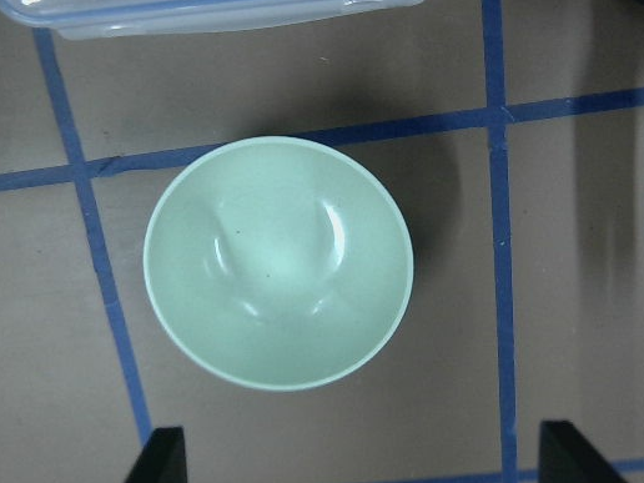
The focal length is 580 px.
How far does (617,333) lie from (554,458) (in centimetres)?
25.0

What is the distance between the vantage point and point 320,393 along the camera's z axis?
0.375 m

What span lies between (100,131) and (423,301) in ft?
0.695

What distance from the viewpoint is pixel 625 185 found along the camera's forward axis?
1.065 ft

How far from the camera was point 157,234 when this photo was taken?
0.289 metres

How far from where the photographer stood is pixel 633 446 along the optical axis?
379 millimetres

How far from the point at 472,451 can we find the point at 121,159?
0.287 metres

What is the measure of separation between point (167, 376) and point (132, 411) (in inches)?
1.44

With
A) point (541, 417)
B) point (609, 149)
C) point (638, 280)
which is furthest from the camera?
point (541, 417)

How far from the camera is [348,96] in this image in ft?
1.030

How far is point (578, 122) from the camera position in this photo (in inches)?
12.39

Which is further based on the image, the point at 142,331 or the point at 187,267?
the point at 142,331

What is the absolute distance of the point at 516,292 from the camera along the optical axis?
0.347m

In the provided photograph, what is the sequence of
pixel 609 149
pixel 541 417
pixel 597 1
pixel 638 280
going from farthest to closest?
pixel 541 417, pixel 638 280, pixel 609 149, pixel 597 1

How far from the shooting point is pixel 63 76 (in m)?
0.314

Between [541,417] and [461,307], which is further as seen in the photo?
[541,417]

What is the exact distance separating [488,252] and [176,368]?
20.7 cm

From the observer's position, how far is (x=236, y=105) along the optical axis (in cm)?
31.7

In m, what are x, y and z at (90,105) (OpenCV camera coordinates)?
(-0.128, -0.076, 0.319)

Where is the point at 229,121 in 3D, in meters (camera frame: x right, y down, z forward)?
(-0.052, -0.067, 0.320)

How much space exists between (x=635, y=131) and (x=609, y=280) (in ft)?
0.285

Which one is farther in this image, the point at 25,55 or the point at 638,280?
the point at 638,280

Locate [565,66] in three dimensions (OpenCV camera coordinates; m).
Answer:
(0.129, -0.092, 0.305)
